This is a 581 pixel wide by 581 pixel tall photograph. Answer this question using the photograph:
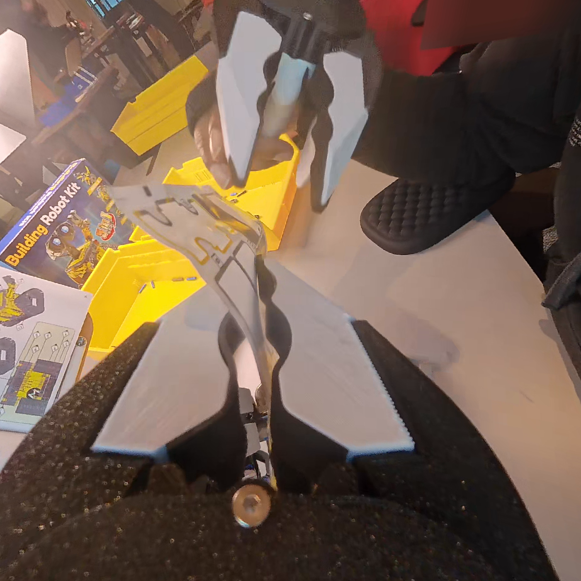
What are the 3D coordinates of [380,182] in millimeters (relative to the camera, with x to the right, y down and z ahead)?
(137, -170, 544)

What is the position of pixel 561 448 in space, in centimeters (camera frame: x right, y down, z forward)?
(20.9, 12.4, 28.0)

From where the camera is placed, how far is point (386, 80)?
329 millimetres

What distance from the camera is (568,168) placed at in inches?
11.15

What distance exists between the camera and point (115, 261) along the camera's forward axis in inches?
25.19

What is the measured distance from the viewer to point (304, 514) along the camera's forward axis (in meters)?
0.05

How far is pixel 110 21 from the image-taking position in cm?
398.5

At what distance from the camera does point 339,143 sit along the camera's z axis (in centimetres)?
15.8

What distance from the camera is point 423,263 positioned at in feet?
1.41

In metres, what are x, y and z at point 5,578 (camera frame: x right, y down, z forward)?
(-0.039, 0.039, 0.042)

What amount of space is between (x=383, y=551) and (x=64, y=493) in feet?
0.17

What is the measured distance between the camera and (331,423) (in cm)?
7.0

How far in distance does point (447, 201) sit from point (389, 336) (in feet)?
0.62

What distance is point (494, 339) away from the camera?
0.35m
